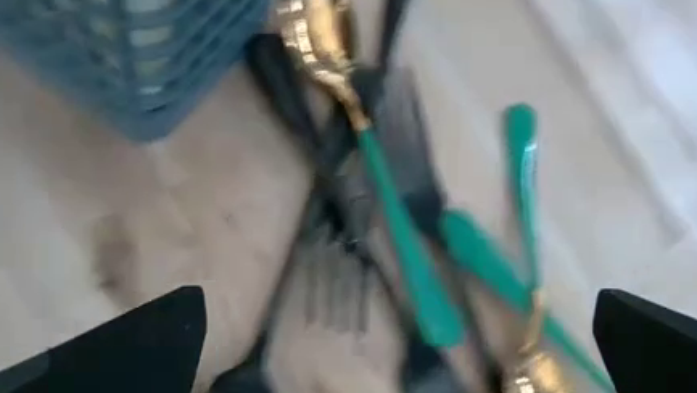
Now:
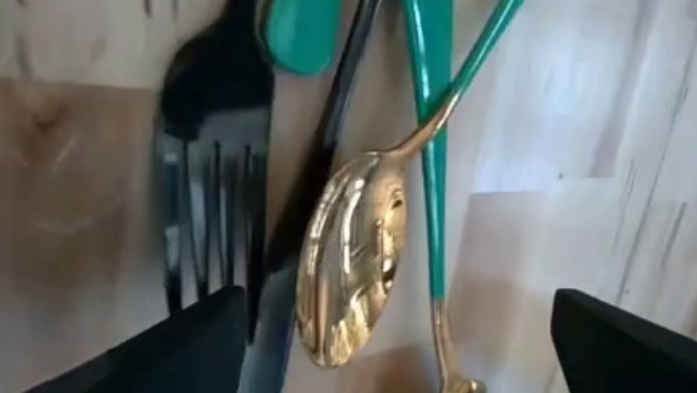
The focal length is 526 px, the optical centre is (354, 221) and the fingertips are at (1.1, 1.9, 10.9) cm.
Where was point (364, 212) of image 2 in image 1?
[538, 392]
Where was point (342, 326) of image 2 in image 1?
out of view
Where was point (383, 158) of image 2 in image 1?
[524, 353]
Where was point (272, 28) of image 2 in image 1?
[430, 333]
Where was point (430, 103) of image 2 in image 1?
[523, 300]
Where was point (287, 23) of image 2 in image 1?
[433, 326]
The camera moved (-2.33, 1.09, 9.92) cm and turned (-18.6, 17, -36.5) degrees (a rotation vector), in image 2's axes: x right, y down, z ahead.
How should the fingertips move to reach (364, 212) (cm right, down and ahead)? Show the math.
Same point in image 1: (538, 392)
Lens distortion: small
With the camera's turn undone = (538, 392) rotated by (18.6, -17, 36.5) degrees = (304, 244)
Shift in x = 304 − 364 = -60 px
Pixels from centre = 304 − 354 = -50 px
Depth = (focal length × move right − pixels from centre × move ahead) ÷ shift = (526 × (-2.33) − (-50) × 9.92) ÷ (-60) = (-1225.58 − (-496)) ÷ (-60) = -729.58 ÷ (-60) = 12.2 cm
Right of the camera = (x − centre x) × depth ÷ focal length = (364 − 354) × 12.2 ÷ 526 = 0.2 cm
Down from the camera = (y − centre y) × depth ÷ focal length = (212 − 221) × 12.2 ÷ 526 = -0.2 cm
Offset = (right, down, depth) − fingertips = (0.2, -0.2, 12.2) − (1.1, 1.9, 10.9) = (-0.9, -2.1, 1.3) cm
Between the fingers? no
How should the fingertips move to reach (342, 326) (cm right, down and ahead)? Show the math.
Same point in image 1: out of view, so can't triangulate
Depth by eye ≈ 11.6 cm
Right of the camera = (x − centre x) × depth ÷ focal length = (342 − 354) × 11.6 ÷ 526 = -0.3 cm
Down from the camera = (y − centre y) × depth ÷ focal length = (326 − 221) × 11.6 ÷ 526 = 2.3 cm
Offset = (right, down, depth) − fingertips = (-0.3, 2.3, 11.6) − (1.1, 1.9, 10.9) = (-1.4, 0.4, 0.7) cm
Between the fingers? yes
